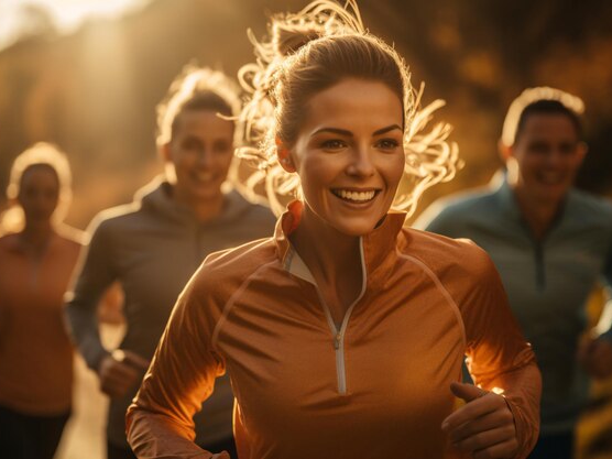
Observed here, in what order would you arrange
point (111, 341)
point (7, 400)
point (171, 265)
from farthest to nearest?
point (111, 341) > point (7, 400) > point (171, 265)

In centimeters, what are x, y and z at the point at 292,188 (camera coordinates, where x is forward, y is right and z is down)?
(325, -5, -14)

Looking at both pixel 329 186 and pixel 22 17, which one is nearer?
pixel 329 186

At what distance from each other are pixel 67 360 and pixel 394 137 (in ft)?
13.8

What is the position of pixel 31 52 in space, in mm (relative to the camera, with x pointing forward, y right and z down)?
(39307, -11673, -7533)

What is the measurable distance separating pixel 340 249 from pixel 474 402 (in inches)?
25.8

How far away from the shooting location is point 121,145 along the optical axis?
36.6 m

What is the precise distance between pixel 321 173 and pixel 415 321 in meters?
0.51

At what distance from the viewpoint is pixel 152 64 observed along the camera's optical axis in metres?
35.4

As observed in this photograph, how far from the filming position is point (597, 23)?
1380 cm

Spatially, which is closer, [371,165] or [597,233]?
[371,165]

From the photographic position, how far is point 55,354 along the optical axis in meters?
6.17

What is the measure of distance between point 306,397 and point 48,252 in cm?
429

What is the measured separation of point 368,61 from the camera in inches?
106

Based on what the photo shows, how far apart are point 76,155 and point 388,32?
25181 mm

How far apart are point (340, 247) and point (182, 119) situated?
2074 millimetres

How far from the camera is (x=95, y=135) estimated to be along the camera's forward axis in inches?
1491

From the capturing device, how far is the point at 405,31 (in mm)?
15447

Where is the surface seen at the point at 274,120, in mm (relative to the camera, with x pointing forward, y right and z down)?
(3073, -104, -361)

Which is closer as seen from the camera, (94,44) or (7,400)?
(7,400)

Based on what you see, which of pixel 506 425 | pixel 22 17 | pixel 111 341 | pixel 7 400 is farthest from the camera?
pixel 22 17

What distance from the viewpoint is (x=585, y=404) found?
523 centimetres

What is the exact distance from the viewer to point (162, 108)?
5.43m
